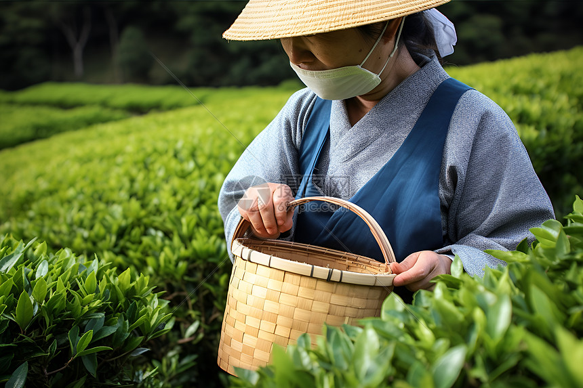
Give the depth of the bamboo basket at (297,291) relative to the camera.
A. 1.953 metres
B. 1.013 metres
B

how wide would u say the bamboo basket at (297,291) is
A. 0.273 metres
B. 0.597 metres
A

